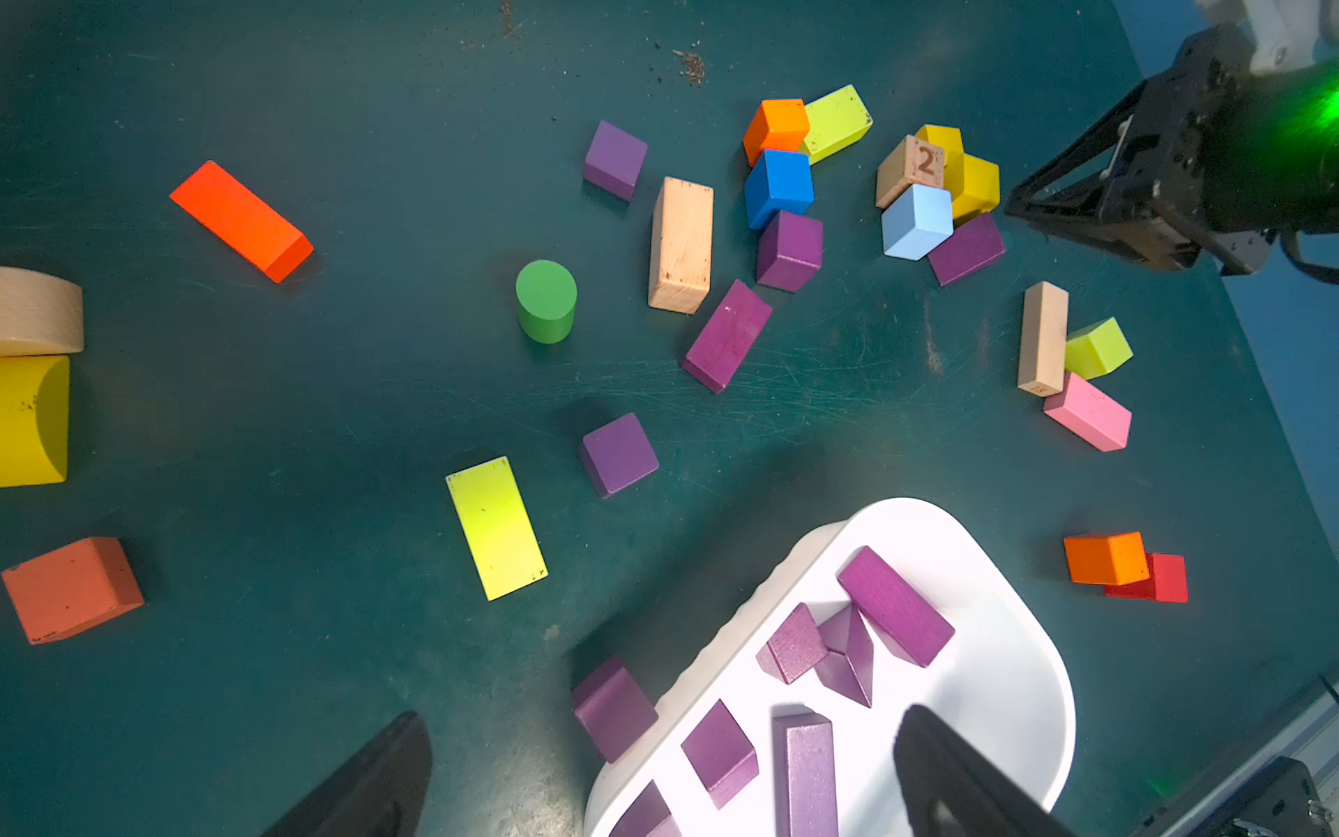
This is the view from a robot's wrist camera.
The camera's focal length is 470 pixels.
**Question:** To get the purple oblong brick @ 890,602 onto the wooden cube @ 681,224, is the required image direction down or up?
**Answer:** up

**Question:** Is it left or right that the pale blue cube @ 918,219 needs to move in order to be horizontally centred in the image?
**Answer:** left

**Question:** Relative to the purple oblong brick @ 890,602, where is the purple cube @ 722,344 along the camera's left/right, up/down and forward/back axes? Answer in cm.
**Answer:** 9.7 cm to the left, 13.8 cm up, 0.2 cm back

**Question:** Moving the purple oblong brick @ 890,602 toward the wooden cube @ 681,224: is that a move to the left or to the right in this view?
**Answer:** left

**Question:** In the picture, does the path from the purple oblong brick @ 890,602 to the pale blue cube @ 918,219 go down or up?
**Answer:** up

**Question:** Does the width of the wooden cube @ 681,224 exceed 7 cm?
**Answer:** nope

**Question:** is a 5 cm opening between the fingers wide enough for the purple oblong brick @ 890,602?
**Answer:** yep

